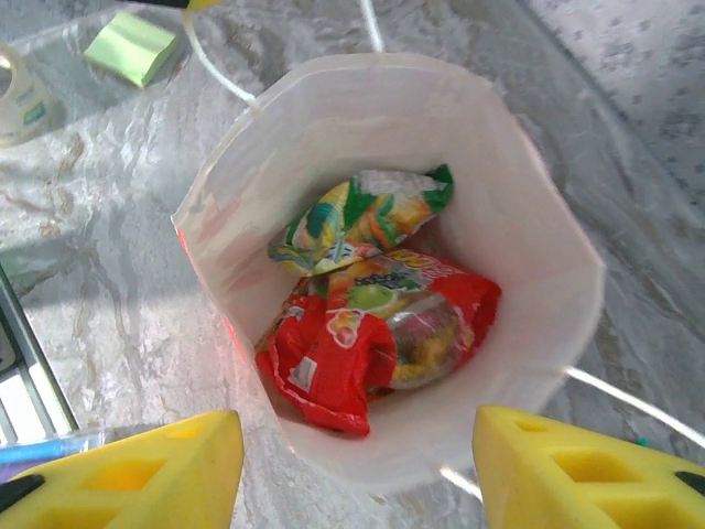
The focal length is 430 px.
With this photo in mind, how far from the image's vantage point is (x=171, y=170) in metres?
0.478

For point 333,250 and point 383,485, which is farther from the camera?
point 333,250

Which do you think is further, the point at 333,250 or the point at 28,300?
the point at 28,300

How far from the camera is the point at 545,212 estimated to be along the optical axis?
0.229 metres

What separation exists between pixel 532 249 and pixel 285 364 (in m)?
0.183

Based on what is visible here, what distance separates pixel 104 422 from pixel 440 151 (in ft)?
1.262

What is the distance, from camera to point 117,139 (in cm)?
48.2

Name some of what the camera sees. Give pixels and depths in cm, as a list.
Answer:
- green packet (358, 215): 33.0 cm
- bag (551, 236): 23.0 cm
- red packet (375, 336): 26.4 cm

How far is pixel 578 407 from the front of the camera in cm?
44.5

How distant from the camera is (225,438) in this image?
0.082m

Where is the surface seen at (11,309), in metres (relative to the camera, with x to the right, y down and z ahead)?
(-0.339, 0.044, 0.421)

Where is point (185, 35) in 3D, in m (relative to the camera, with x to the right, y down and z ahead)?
(-0.209, -0.285, 0.529)

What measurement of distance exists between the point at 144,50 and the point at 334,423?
48.3 centimetres

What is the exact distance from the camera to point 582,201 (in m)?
0.515

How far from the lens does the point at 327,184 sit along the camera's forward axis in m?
0.342

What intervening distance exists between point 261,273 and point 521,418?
1.242ft

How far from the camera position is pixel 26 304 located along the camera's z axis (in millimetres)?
423

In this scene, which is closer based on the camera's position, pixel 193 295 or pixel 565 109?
pixel 193 295
